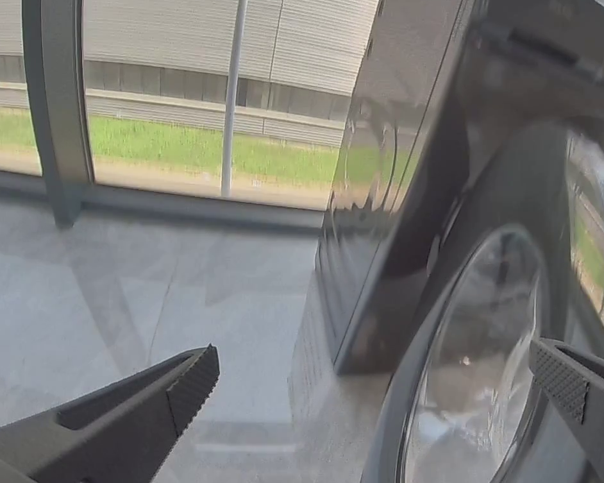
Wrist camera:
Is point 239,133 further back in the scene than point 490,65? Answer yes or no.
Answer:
yes
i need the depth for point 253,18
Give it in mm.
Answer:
about 749 mm
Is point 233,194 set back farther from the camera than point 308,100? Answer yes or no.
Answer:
yes
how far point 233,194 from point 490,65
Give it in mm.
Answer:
about 892 mm
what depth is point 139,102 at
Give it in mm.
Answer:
about 892 mm
